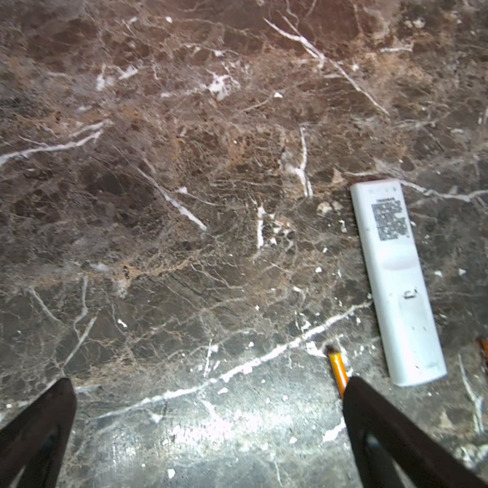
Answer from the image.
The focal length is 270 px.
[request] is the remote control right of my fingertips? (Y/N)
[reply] Y
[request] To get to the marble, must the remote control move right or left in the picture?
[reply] left
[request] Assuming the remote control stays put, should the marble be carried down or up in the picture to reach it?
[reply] down
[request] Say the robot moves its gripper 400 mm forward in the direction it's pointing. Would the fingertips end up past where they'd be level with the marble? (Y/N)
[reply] Y
